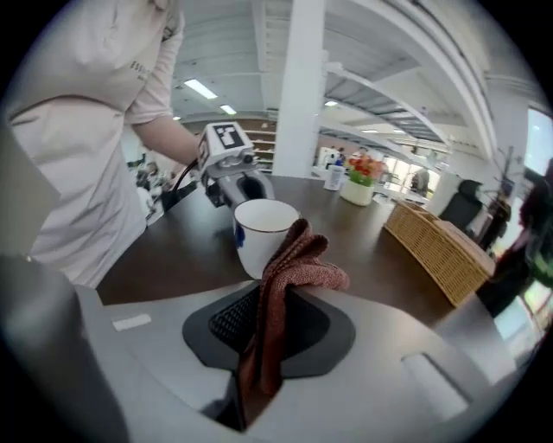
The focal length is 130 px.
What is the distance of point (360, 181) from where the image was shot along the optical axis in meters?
0.419

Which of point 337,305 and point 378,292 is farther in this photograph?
point 378,292

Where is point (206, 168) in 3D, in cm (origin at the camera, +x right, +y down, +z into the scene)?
(-11.9, -8.5, 20.1)

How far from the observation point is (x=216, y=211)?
330mm

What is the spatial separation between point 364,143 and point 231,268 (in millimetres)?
1586

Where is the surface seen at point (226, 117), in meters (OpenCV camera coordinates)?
(-1.711, -3.510, 3.715)

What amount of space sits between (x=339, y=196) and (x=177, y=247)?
56.8cm

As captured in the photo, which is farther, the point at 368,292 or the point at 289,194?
the point at 289,194

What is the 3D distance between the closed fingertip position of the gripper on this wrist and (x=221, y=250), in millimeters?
142

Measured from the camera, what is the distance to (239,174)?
227mm

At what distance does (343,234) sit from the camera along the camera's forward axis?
0.954 ft

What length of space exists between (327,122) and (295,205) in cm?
76.2

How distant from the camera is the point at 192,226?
0.267 meters

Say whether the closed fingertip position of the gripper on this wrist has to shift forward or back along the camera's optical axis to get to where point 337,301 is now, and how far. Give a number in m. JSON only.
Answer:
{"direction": "back", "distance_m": 0.039}

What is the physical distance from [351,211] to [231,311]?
44.6 centimetres

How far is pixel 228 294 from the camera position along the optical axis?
3.01 inches

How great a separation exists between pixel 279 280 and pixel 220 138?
23.4cm

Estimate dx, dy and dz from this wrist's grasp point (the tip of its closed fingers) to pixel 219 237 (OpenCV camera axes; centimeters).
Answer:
(-10.6, -1.3, 13.9)

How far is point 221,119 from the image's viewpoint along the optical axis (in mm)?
3739

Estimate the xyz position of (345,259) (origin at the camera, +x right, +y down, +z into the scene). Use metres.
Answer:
(0.131, 0.079, 0.222)

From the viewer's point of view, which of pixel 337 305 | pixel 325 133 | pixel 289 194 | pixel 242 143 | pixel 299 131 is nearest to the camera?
pixel 337 305

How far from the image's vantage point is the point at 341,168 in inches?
19.71

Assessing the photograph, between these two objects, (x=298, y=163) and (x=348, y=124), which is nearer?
(x=298, y=163)

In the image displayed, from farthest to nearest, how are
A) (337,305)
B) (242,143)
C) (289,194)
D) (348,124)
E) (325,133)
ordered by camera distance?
(348,124) → (325,133) → (289,194) → (242,143) → (337,305)

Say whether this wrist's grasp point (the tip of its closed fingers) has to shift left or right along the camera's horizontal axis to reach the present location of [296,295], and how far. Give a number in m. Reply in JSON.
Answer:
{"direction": "right", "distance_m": 0.021}

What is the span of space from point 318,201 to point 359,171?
0.184 m

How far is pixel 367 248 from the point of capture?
0.249m
